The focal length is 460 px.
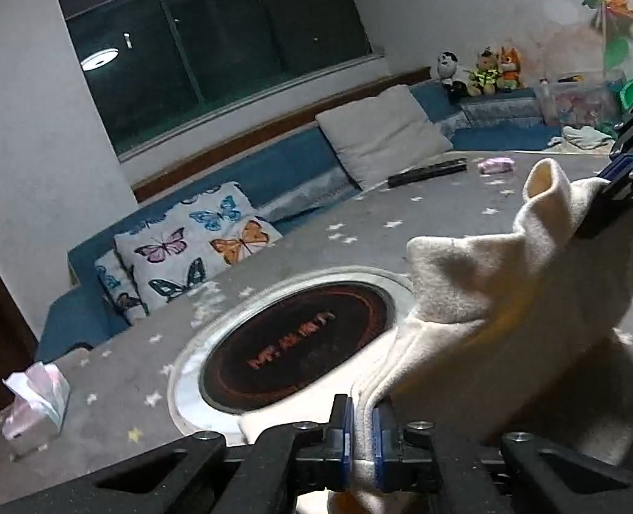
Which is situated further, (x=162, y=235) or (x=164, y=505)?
(x=162, y=235)

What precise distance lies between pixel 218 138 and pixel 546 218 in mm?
2686

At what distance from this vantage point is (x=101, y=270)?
184.6 cm

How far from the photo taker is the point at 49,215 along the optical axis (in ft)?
6.182

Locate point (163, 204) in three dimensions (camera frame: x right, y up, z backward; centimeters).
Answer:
(-68.7, 24.1, -195.9)

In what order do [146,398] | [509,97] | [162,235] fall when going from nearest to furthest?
[146,398] < [162,235] < [509,97]

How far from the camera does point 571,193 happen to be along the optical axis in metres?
0.196

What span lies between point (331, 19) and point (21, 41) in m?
2.216

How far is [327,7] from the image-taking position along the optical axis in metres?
3.073

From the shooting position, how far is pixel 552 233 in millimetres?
184

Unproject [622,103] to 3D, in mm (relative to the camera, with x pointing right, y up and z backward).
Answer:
(1374, 746, -1652)

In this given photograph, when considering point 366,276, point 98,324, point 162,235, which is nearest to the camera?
point 366,276

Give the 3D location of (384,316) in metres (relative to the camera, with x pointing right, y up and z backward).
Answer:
(0.073, -0.064, -0.483)

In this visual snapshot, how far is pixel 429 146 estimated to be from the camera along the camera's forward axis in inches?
91.33

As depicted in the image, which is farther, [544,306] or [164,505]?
[544,306]

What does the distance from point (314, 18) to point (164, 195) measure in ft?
5.986

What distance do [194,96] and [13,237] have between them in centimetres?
147.4

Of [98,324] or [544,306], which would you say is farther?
[98,324]

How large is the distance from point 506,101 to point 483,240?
2.419m

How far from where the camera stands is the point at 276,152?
2.184 metres

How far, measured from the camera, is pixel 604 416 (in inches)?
9.65

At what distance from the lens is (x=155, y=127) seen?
2.673 m

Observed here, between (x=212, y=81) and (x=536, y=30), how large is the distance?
2.010 meters
